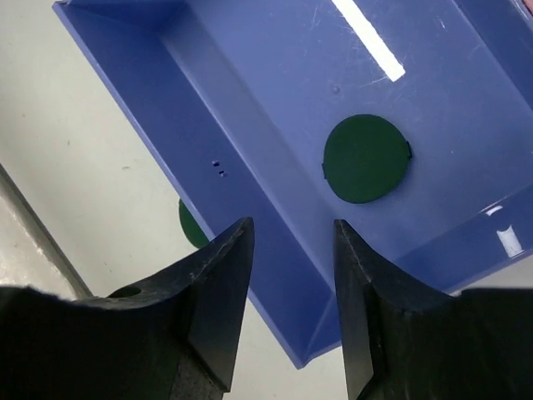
Suppose a half-photo thumbnail must exclude the dark green round disc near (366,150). Which half, right or left, should it show?
Answer: Left.
If the camera turned toward the dark green round disc and badly overshot, from which edge of the view would the dark green round disc leave, right or left?
Answer: Left.
